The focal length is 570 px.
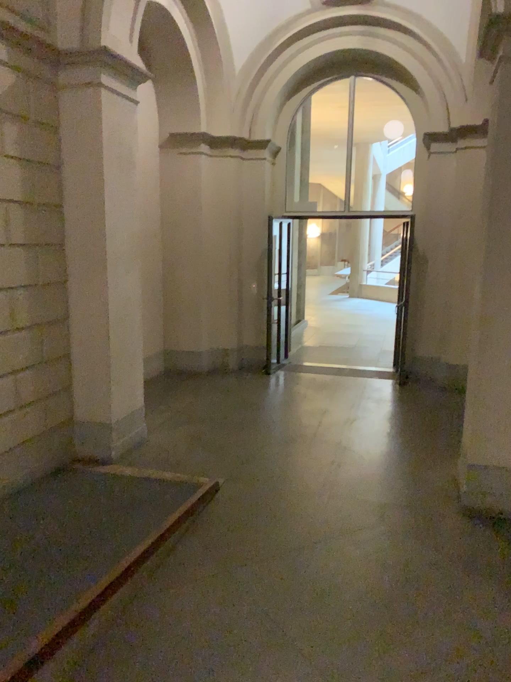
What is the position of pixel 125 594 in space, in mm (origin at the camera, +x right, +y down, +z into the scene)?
(-660, 1279, 2842)

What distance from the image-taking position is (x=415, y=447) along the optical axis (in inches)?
194

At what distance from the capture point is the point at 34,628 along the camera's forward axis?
7.73 ft

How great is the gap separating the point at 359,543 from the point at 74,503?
5.97 ft

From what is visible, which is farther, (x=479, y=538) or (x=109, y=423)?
(x=109, y=423)

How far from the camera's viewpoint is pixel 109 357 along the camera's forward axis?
14.5ft

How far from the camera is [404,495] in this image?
13.2 ft

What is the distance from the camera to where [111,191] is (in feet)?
14.0

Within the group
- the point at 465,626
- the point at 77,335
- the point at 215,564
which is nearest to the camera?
the point at 465,626

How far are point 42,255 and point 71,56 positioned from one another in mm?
1447

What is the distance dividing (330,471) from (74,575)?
2219mm

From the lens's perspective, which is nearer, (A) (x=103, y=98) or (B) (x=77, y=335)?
(A) (x=103, y=98)

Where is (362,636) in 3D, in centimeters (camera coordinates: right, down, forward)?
(49, 137, 261)

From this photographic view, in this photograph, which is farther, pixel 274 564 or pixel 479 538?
pixel 479 538

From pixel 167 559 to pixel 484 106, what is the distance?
3.58 m

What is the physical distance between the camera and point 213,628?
264 centimetres

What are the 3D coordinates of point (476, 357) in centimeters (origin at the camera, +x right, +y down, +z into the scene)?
(147, 12, 380)

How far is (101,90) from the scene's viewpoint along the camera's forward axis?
4129 mm

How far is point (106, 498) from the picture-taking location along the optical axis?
3.77 m

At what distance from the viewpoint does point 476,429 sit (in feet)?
12.4

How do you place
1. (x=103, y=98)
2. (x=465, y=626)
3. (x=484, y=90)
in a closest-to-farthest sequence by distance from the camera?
(x=465, y=626)
(x=484, y=90)
(x=103, y=98)

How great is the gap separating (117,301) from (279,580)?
8.04 ft

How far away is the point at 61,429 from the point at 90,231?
1.54 meters
